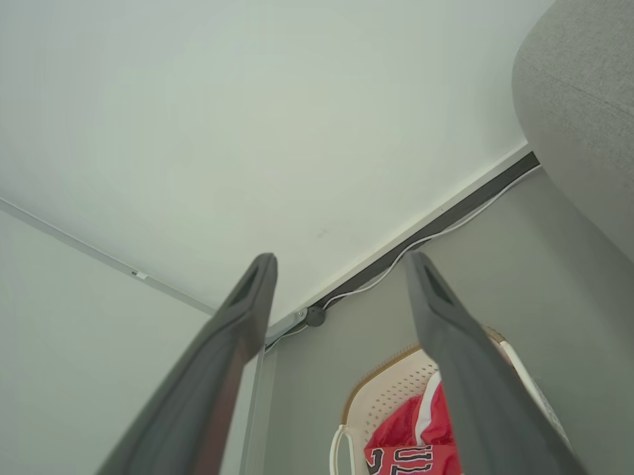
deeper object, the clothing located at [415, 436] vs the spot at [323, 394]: spot at [323, 394]
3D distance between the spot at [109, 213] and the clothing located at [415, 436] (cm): 74
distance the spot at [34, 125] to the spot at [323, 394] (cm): 79
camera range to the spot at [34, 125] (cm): 60
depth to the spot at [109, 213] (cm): 73
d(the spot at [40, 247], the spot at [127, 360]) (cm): 31
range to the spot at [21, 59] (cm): 53
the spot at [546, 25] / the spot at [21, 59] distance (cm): 77
